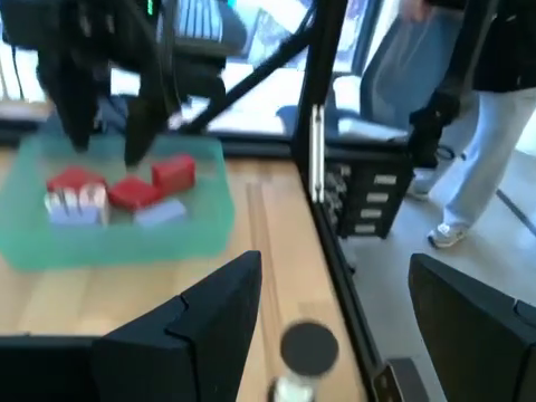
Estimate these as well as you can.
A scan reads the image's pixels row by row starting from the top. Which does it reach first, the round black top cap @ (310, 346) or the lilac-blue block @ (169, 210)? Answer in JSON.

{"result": "the lilac-blue block"}

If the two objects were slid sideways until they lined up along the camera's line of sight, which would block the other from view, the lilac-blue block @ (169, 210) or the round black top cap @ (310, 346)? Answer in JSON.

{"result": "the round black top cap"}

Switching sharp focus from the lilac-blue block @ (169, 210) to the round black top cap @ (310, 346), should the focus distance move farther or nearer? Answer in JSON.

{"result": "nearer"}

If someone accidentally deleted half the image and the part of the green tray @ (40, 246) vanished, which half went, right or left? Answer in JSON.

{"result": "left"}

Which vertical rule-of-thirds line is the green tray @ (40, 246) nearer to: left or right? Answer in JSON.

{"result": "left"}

